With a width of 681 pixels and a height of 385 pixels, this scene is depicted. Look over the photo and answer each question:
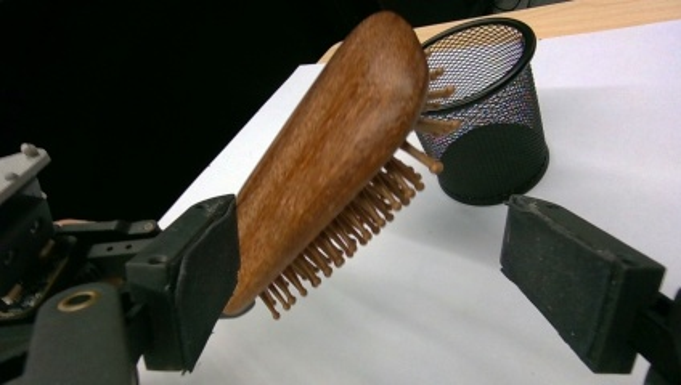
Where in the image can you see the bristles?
(346,233)

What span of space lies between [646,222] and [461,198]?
4.25 inches

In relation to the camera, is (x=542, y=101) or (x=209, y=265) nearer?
(x=209, y=265)

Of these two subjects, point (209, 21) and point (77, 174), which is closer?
point (77, 174)

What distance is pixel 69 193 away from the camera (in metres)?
1.05

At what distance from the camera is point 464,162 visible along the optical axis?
9.13 inches

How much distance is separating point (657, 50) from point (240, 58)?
1321 mm

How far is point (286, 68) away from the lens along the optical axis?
59.89 inches

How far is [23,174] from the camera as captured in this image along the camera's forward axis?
154 millimetres

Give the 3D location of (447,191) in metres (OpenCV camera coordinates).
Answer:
(0.085, 0.000, 0.277)

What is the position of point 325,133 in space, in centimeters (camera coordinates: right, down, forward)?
(-0.4, -1.7, 10.4)

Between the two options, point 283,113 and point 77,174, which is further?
point 77,174

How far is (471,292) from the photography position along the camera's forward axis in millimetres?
224

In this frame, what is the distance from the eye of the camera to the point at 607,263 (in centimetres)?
6.3

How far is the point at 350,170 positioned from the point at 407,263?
18.1 centimetres

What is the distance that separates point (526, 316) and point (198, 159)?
1.30 m

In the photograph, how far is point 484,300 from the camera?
216mm

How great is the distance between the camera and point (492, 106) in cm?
19.5
